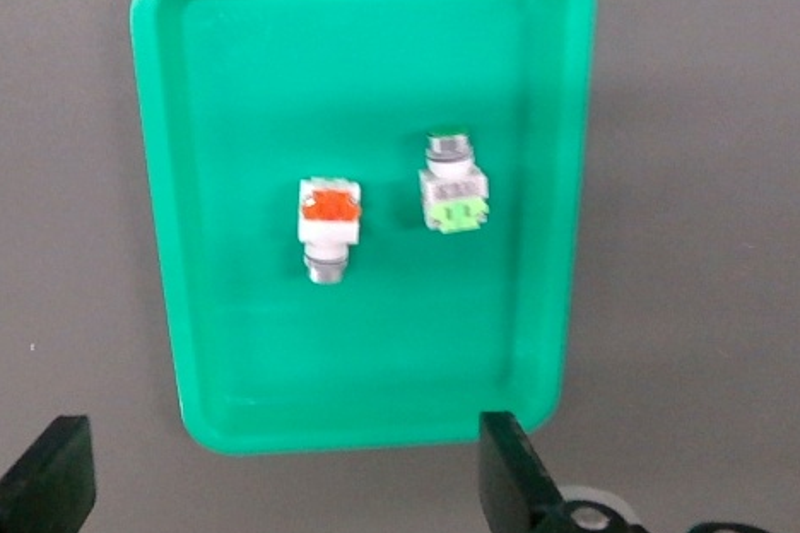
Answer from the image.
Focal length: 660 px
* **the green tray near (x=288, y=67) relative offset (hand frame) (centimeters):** left by 1.6 / up by 12.6 / forward by 25.4
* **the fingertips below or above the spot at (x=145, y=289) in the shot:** below
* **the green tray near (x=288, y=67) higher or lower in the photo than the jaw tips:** higher
